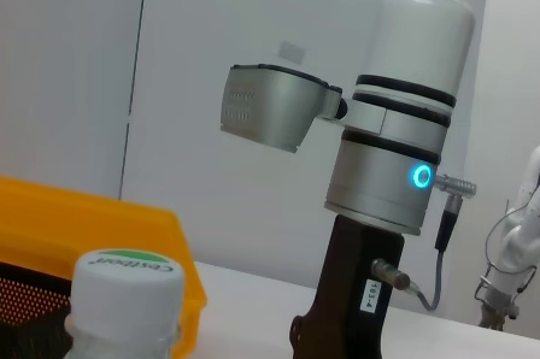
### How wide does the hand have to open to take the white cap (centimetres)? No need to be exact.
Around 3cm.

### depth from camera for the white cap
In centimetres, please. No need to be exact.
Around 20cm.

